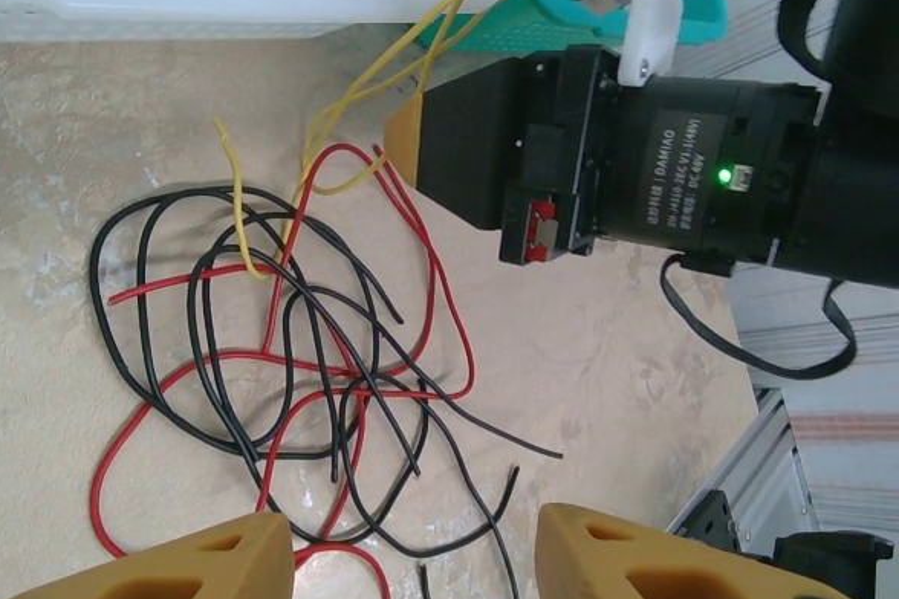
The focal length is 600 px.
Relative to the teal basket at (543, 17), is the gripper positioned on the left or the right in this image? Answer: Left
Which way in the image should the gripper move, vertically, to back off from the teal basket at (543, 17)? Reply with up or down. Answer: Down
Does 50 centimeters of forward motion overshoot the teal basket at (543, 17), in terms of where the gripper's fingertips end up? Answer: Yes
